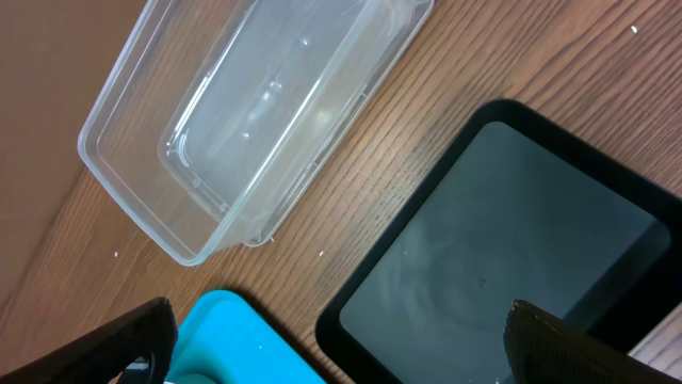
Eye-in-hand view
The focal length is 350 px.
Estimate how far from the lens the spot at [343, 310] is. A rough figure will do.
35 centimeters

Compare the depth of the spot at [215, 269] and the spot at [416, 261]. Which is farther?
The spot at [215, 269]

What is the depth value of the spot at [123, 258]? A rough figure will do.
45 centimeters

Could you estimate how far the spot at [575, 245] is from the camera? A rough figure will do.
28 centimeters

Say the depth of the spot at [178, 130]. A rough figure will do.
42 centimeters

What depth would a depth sensor at the camera report for the spot at [218, 210]? A rough figure will do.
40 centimeters

The spot at [178, 130] is how far from the spot at [416, 261]? A rough figure will do.
31 centimeters

